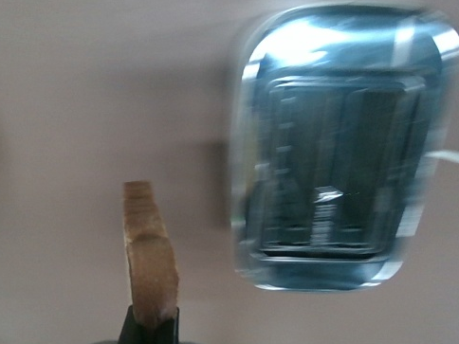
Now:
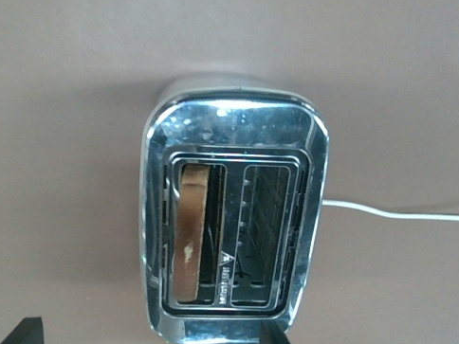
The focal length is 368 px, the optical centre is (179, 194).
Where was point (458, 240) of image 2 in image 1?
out of view
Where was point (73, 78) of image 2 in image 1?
[148, 21]
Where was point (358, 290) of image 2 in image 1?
[443, 248]
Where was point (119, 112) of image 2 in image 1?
[194, 56]
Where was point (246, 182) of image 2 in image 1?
[349, 110]
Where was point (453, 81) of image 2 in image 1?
out of view
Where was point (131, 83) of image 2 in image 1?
[207, 25]
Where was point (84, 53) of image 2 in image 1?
out of view
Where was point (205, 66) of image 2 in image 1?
[287, 2]
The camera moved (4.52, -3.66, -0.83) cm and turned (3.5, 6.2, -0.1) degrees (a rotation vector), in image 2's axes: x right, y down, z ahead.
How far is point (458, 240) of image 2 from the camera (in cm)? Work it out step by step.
In image 1: out of view, so can't triangulate
Estimated depth ≈ 52.7 cm
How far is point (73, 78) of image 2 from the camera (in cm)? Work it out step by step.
In image 1: (148, 21)
Lens distortion: small
Corrected for the turn = (148, 21) rotated by (-3.5, -6.2, 0.1) degrees = (109, 45)
Shift in x = 109 − 73 = 36 px
Pixels from centre = 109 − 179 = -70 px
Depth = (focal length × move right − pixels from centre × move ahead) ÷ shift = (368 × 4.52 − (-70) × (-0.83)) ÷ 36 = (1663.36 − 58.1) ÷ 36 = 1605.26 ÷ 36 = 44.6 cm
